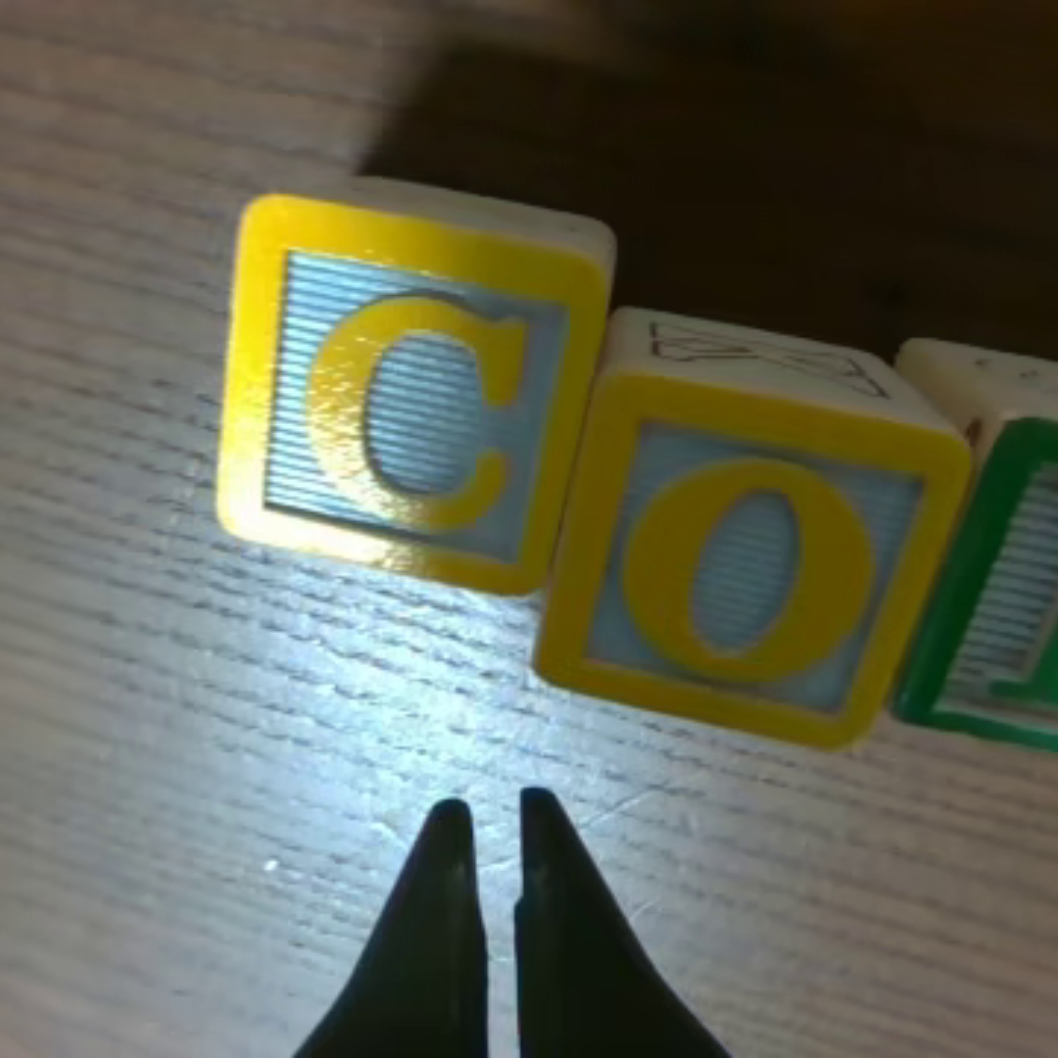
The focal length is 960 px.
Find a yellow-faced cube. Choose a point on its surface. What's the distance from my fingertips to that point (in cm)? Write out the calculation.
Where the fingertips would meet: pixel (465, 874), depth ~ 9.5 cm
Yellow-faced cube: pixel (774, 465), depth ~ 7.4 cm
Ahead = object depth - fingertip depth = 7.4 - 9.5 = -2.1 cm
Right of the fingertips ~ 2.4 cm
Down from the fingertips ~ -3.9 cm
Total distance = sqrt(ahead**2 + right**2 + down**2) = sqrt((-2.1)**2 + 2.4**2 + (-3.9)**2) = 5.0 cm
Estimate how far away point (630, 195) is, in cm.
9.8
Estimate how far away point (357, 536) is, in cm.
8.3
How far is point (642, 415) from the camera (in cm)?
7.4
